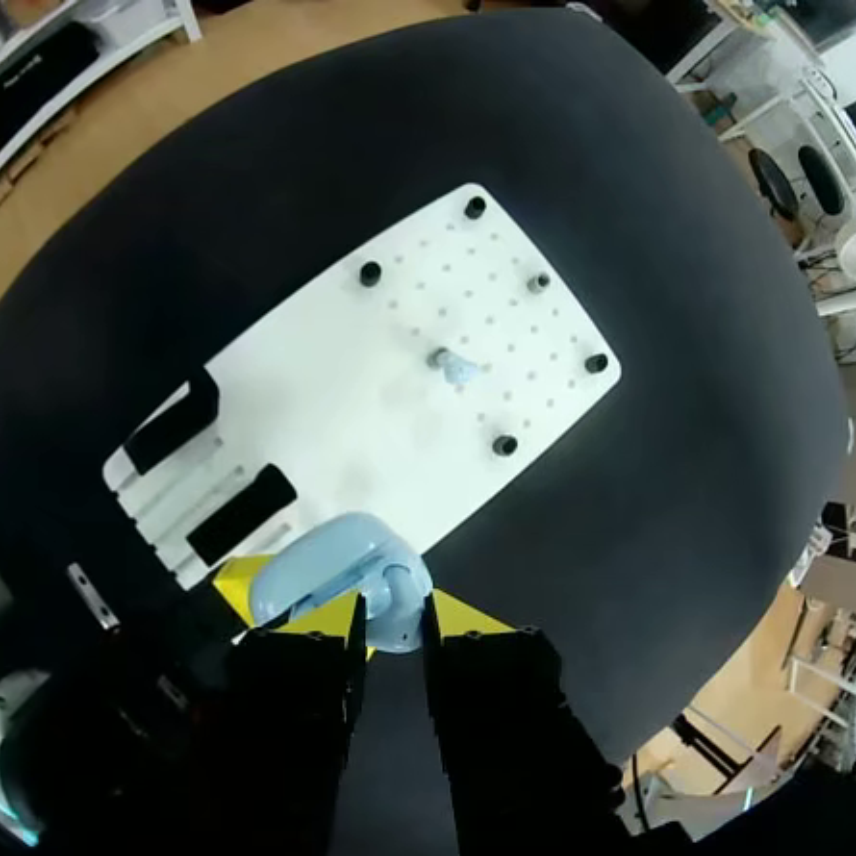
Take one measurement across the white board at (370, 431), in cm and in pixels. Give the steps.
Actual span ~ 15.9 cm
Opposite edges: (275, 308), (448, 531)
Span in the image = sqrt((448 - 275)**2 + (531 - 308)**2) = 282 px
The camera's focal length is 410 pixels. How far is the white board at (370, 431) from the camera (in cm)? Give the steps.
Depth = focal length * actual span / span in the image = 410 * 15.9 / 282 = 23.1 cm
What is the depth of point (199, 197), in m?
0.202
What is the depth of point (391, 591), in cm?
10.8
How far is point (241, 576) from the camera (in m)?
0.117
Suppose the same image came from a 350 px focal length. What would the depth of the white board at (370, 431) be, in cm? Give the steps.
Depth = focal length * actual span / span in the image = 350 * 15.9 / 282 = 19.7 cm
